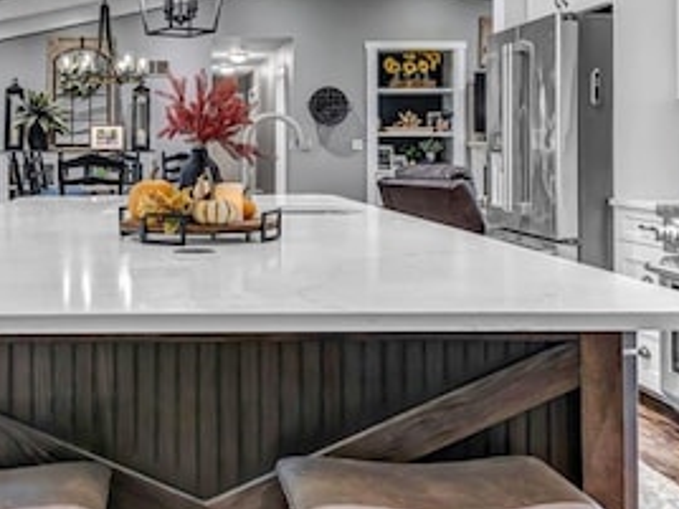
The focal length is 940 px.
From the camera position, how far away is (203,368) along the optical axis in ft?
5.39

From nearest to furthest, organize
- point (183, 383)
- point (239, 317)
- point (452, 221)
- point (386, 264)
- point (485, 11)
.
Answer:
point (239, 317)
point (183, 383)
point (386, 264)
point (452, 221)
point (485, 11)

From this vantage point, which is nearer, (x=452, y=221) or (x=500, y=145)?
(x=452, y=221)

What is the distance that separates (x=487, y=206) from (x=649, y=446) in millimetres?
2354

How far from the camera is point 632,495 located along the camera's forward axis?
174cm

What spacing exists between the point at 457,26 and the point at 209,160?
7916 millimetres

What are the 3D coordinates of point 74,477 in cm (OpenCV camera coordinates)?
(-39, 33, 140)

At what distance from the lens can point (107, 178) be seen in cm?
647

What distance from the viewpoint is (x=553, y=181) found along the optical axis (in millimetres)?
5155

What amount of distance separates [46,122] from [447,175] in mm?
7037

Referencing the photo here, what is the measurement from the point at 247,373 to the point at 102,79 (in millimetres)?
8746

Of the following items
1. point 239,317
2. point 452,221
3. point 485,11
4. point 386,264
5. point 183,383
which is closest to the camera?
point 239,317

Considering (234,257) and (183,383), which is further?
(234,257)

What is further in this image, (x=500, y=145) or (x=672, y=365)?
(x=500, y=145)

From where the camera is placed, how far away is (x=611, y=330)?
61.5 inches

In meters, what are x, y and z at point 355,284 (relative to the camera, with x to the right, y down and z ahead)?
(0.02, 0.05, 1.66)

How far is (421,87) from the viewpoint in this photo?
999cm

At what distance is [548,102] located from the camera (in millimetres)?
5209

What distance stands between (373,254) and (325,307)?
750 mm

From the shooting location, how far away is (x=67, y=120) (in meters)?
10.4

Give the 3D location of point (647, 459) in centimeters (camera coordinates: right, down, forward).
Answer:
(113, 75, 393)

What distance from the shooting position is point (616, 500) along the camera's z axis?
67.5 inches

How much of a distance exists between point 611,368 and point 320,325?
546 mm
